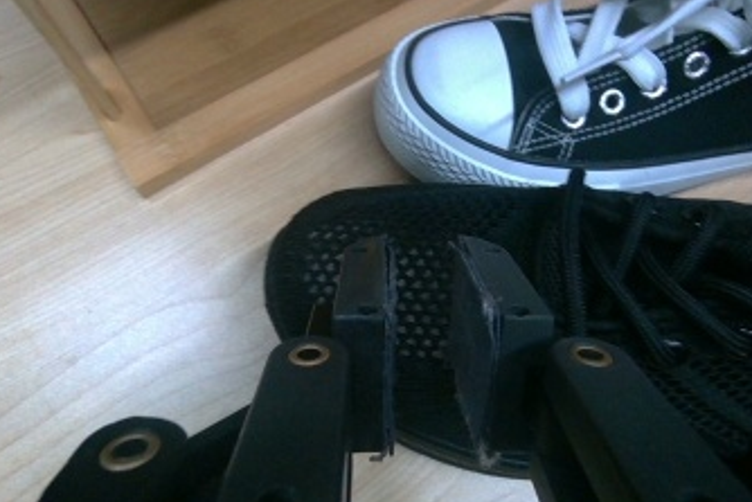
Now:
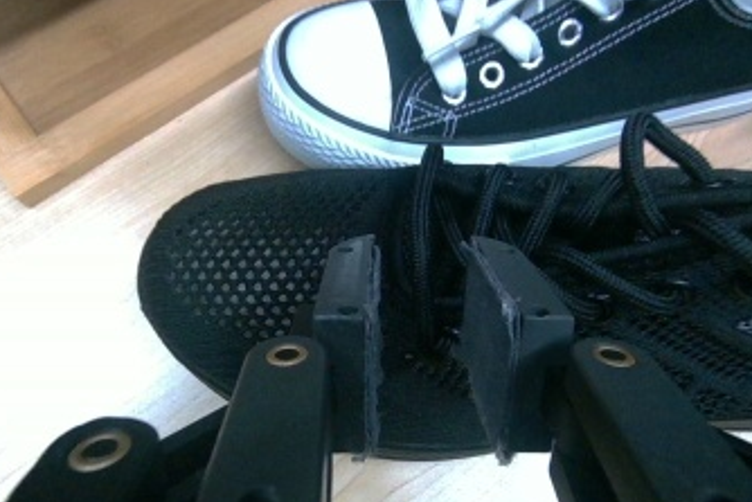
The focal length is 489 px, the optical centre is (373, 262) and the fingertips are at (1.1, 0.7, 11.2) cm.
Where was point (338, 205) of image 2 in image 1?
[475, 221]
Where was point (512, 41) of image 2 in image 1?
[637, 70]
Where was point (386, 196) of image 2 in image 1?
[525, 216]
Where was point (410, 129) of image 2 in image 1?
[528, 149]
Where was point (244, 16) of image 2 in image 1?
[358, 27]
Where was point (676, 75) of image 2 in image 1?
out of view
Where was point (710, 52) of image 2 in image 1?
out of view
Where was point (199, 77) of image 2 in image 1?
[310, 83]
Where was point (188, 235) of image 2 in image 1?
[321, 238]
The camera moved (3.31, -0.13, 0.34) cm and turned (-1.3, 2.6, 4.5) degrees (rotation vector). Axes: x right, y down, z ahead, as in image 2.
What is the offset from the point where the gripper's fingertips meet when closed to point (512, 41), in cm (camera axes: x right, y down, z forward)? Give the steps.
Same point in image 1: (637, 70)
Lens distortion: small
With the camera's turn undone = (637, 70) rotated by (1.3, -2.6, -4.5) degrees = (595, 42)
Shift in x = 595 - 512 = 83 px
Pixels from centre = 595 - 373 = 222 px
Depth = (focal length * move right - pixels from centre * move ahead) / shift = (489 * 3.31 - 222 * 0.34) / 83 = (1618.59 - 75.48) / 83 = 1543.11 / 83 = 18.6 cm
Right of the camera = (x - centre x) * depth / focal length = (512 - 373) * 18.6 / 489 = 5.3 cm
Down from the camera = (y - centre y) * depth / focal length = (41 - 262) * 18.6 / 489 = -8.4 cm
Offset = (right, down, depth) - fingertips = (5.3, -8.4, 18.6) - (1.1, 0.7, 11.2) = (4.2, -9.1, 7.4) cm
Between the fingers? no
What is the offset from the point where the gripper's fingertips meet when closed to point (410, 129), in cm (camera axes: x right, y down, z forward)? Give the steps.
Same point in image 1: (528, 149)
Lens distortion: small
With the camera's turn undone = (528, 149) rotated by (1.3, -2.6, -4.5) degrees = (495, 128)
Shift in x = 495 - 410 = 85 px
Pixels from centre = 495 - 373 = 122 px
Depth = (focal length * move right - pixels from centre * move ahead) / shift = (489 * 3.31 - 122 * 0.34) / 85 = (1618.59 - 41.48) / 85 = 1577.11 / 85 = 18.6 cm
Right of the camera = (x - centre x) * depth / focal length = (410 - 373) * 18.6 / 489 = 1.4 cm
Down from the camera = (y - centre y) * depth / focal length = (129 - 262) * 18.6 / 489 = -5.1 cm
Offset = (right, down, depth) - fingertips = (1.4, -5.1, 18.6) - (1.1, 0.7, 11.2) = (0.3, -5.8, 7.4) cm
Between the fingers? no
